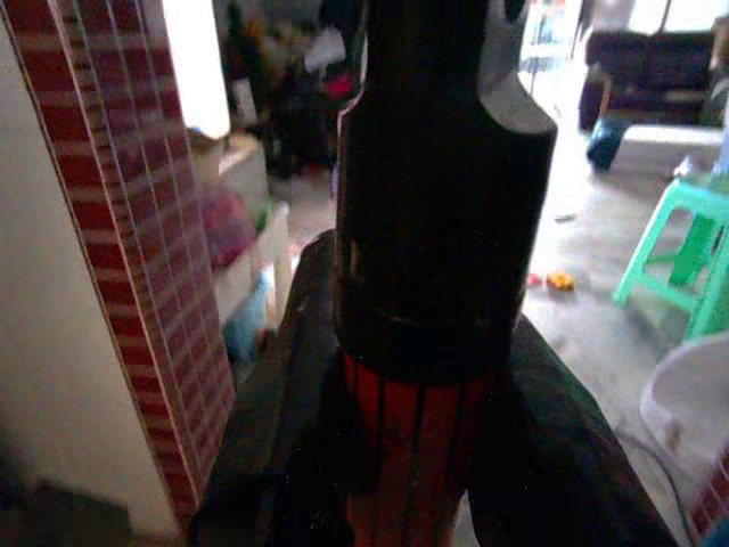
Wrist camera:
Operator: What's the distance between the point at (693, 328) and the point at (341, 376), in m? Reply in plain English.
Robot: The real-world distance between the point at (693, 328) and the point at (341, 376) is approximately 1.40 m.
Operator: Depth reading at the red handle at (416, 462), in m? Reply in plain English.
Robot: The range from the camera to the red handle at (416, 462) is 0.07 m.
Operator: Looking at this photo, is the point at (341, 376) or the point at (203, 296) farther from where the picture was taken? Reply in plain English.
Robot: Of the pair the point at (341, 376) and the point at (203, 296), the one farther out is the point at (203, 296).
Operator: The point at (693, 328) or the point at (410, 486): which one is farther away from the camera? Reply in plain English.
Robot: Given the point at (693, 328) and the point at (410, 486), the farther one from the lens is the point at (693, 328).
Operator: Distance of the point at (390, 465) from the lens, in m? Reply in plain English.
Robot: The point at (390, 465) sits 0.07 m from the camera.
Operator: At what distance from the camera does the point at (83, 209) appear, in m? Reply in plain English.
Robot: The point at (83, 209) appears at a camera distance of 0.50 m.
Operator: Find the real distance, not the image one, between the red handle at (416, 462) and the point at (83, 209). Use m. Reply in plain English.
Robot: distance from the red handle at (416, 462) to the point at (83, 209) is roughly 0.55 m
Operator: Roughly how far is the point at (109, 155) from the point at (410, 486) in the actual scene, in m? Reply in plain English.
Robot: Measured point to point, the point at (109, 155) and the point at (410, 486) are 0.52 m apart.
